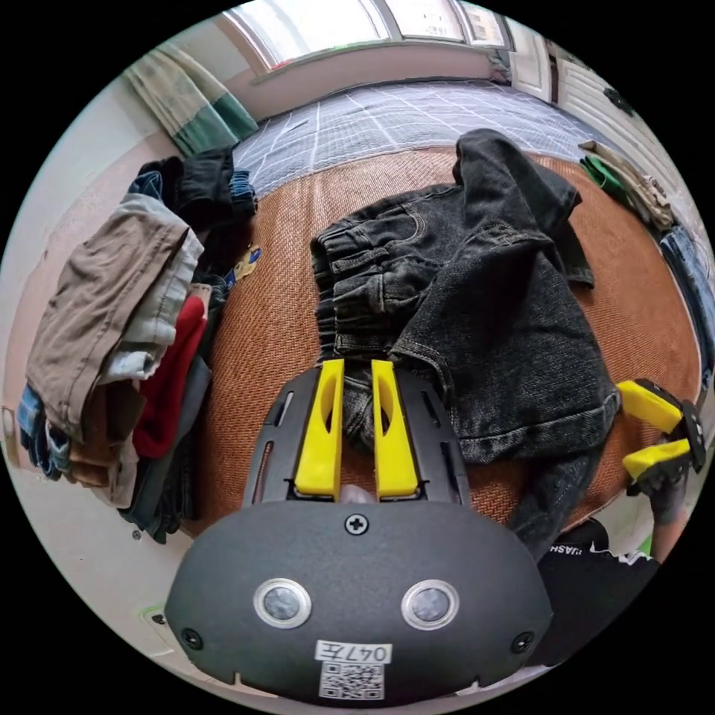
(1) How far is pixel (199, 519) from me, looking through this camera? Roughly is fine. Reply in plain English.
Solution: Approximately 18 inches.
(2) How do pixel (305, 325) and pixel (300, 237) compare, which is closer to the camera? Reply in plain English.
Solution: Pixel (305, 325), by the look of it.
(3) Roughly how far is pixel (203, 282) from pixel (305, 325) in the actual scene? Roughly is fine. Reply in plain English.
Solution: ~17 inches
(4) Estimate, in the real 3D scene, the distance from pixel (227, 343) to pixel (300, 237). Roughly is fine. Reply in plain English.
Solution: It's about 17 inches.
(5) What is the depth value of pixel (303, 283)? Roughly is fine. Reply in plain English.
Solution: Close to 22 inches.
(6) From this vantage point, how far off is pixel (203, 282)? Roughly is fine. Reply in plain English.
Solution: Roughly 22 inches from the viewpoint.
(7) Guess how far pixel (227, 343) is from the lens. Roughly is fine. Reply in plain English.
Solution: Depth: 23 inches.
(8) Pixel (205, 228) closer than 8.5 inches to the lens? (Y/N)
Solution: N
